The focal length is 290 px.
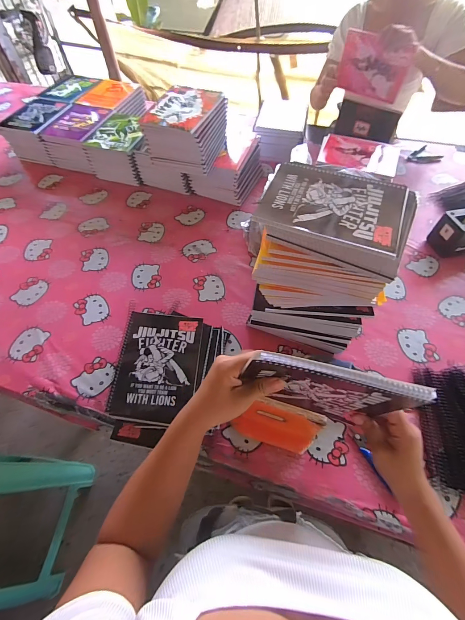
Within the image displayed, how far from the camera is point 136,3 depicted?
1.683 meters

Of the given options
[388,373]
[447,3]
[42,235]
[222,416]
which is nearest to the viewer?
[222,416]

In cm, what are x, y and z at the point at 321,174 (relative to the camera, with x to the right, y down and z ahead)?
(14.3, -21.6, 46.4)

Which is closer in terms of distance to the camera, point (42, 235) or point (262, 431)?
point (262, 431)

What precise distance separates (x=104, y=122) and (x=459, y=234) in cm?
106.4

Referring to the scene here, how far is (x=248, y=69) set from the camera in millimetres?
1528

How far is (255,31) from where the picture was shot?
140.7 cm

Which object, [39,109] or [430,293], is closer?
[430,293]

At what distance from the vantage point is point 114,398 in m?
0.509

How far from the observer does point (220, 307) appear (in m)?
0.683

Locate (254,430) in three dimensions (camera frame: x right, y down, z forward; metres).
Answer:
(0.040, 0.219, 0.529)

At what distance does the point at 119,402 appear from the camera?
19.97 inches

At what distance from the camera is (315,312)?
53.8cm

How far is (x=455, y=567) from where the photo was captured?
0.311 metres

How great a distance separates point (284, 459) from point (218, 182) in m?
0.711

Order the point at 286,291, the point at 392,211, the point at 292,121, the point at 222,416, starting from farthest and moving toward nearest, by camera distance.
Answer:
the point at 292,121
the point at 286,291
the point at 392,211
the point at 222,416

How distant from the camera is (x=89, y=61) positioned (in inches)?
74.07

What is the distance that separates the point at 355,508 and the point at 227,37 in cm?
194.4

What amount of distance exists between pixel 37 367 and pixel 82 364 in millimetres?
91

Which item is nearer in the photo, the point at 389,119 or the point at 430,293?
the point at 430,293

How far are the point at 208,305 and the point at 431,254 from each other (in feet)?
1.981

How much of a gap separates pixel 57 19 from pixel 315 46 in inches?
57.58

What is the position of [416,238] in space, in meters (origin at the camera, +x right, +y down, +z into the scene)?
(0.512, -0.199, 0.811)
